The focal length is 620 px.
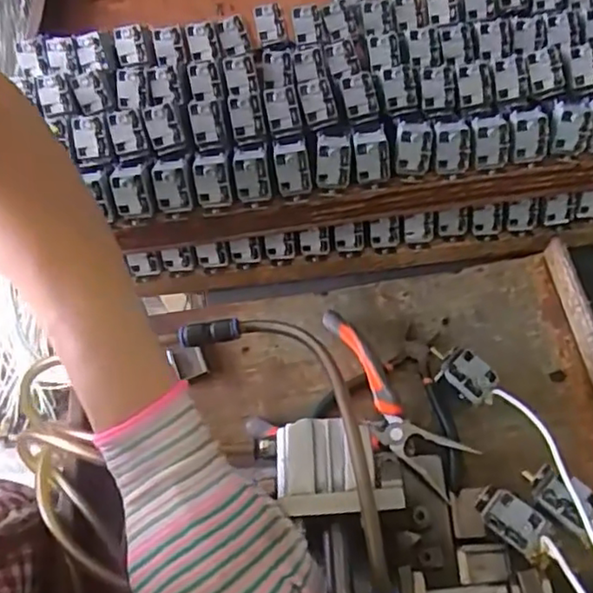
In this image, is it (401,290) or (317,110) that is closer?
(317,110)

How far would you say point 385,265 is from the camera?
0.524m

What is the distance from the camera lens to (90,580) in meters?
0.398

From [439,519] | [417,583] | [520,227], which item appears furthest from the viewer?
[520,227]

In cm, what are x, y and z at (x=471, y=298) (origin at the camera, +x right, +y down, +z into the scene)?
(14.1, 0.1, 49.8)

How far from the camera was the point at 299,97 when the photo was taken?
44.5 cm

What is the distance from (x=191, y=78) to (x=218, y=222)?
0.119 meters

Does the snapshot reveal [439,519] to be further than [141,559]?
Yes

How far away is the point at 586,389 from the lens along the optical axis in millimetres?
450

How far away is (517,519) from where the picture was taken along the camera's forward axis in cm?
35.9

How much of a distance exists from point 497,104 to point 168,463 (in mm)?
331

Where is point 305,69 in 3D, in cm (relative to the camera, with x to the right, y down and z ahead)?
(0.7, -17.6, 47.7)

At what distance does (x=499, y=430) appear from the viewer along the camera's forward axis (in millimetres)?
448

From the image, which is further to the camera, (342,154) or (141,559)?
(342,154)

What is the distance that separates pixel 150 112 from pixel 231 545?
0.977 ft

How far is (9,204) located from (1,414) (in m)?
1.083

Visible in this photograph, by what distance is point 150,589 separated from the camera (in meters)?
0.305

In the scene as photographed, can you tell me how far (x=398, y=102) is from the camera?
44.4cm

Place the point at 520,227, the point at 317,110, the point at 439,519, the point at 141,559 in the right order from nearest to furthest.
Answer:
1. the point at 141,559
2. the point at 439,519
3. the point at 317,110
4. the point at 520,227

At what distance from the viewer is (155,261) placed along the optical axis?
0.508m

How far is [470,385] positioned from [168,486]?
201mm

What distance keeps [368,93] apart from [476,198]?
4.38 inches

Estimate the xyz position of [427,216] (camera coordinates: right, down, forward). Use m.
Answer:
(0.104, -0.063, 0.484)
